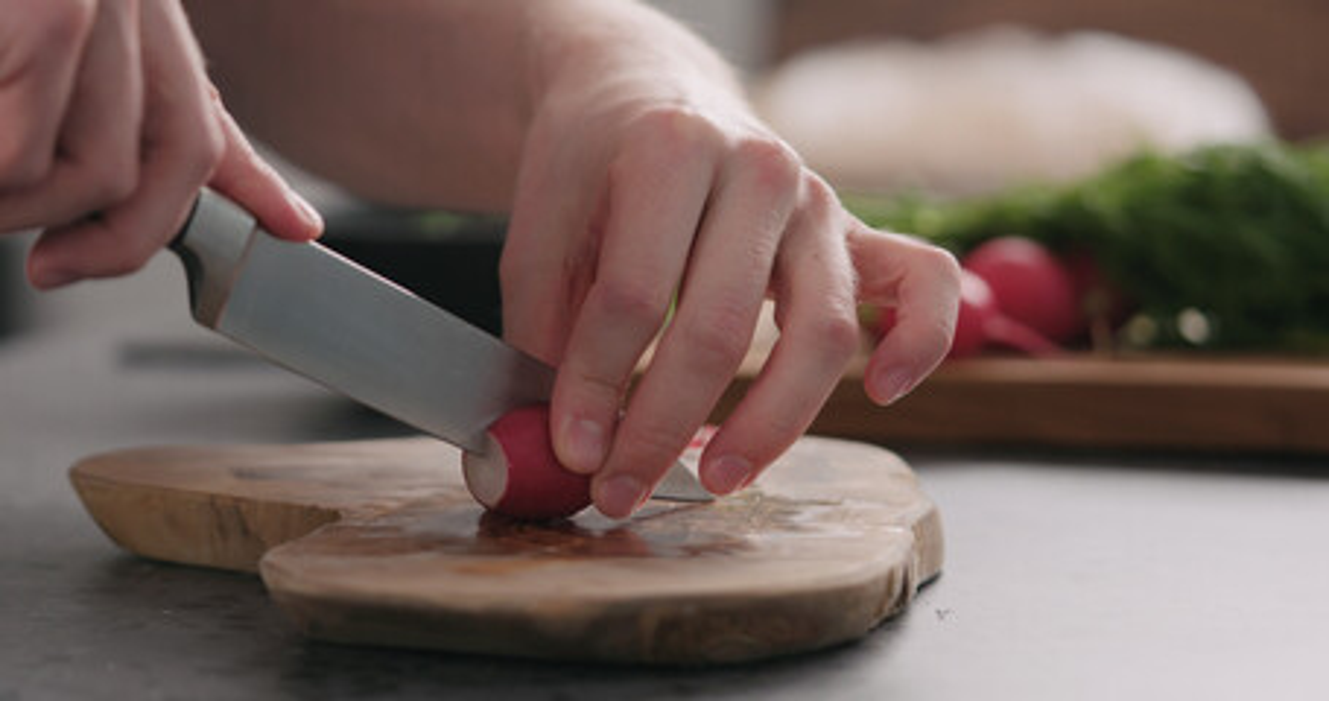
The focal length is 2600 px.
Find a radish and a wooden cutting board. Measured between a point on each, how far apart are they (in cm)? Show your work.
Radish: at (524, 471), depth ≈ 64.2 cm
Wooden cutting board: at (527, 573), depth ≈ 59.6 cm
Difference across the image ≈ 2.2 cm
Depth difference = 64.2 - 59.6 = 4.6 cm
Straight-line distance = sqrt(difference across the image^2 + depth difference^2) = sqrt(2.2^2 + 4.6^2) = 5.1 cm
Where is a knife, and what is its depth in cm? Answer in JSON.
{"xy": [363, 331], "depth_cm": 63.7}
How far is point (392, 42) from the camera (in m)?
0.917
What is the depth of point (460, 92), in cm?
88.5
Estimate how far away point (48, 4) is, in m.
0.535
